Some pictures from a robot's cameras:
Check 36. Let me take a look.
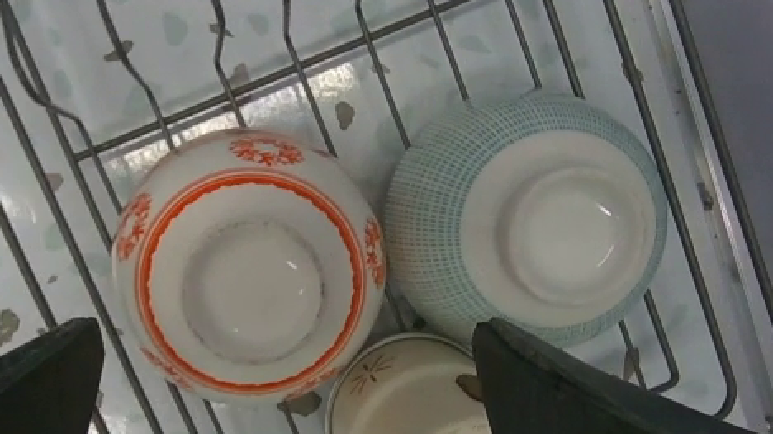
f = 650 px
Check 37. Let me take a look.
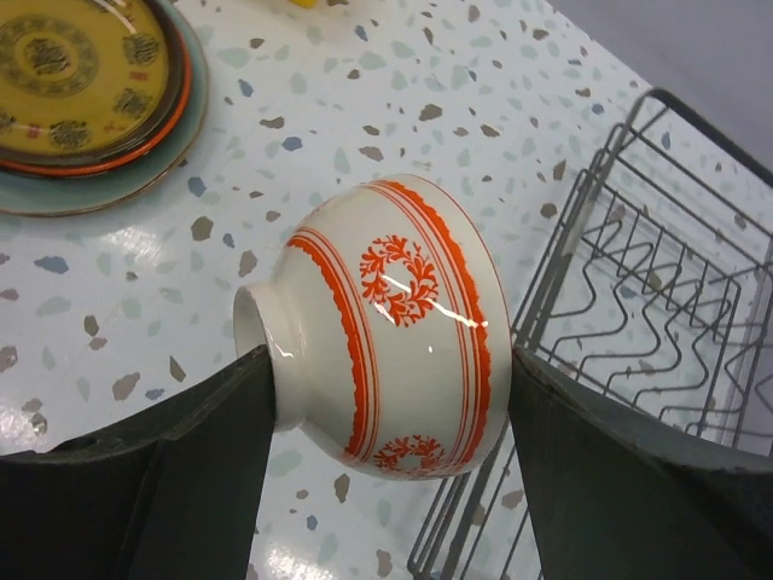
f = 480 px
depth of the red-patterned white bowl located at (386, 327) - 13 centimetres
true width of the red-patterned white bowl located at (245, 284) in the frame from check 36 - 10 centimetres
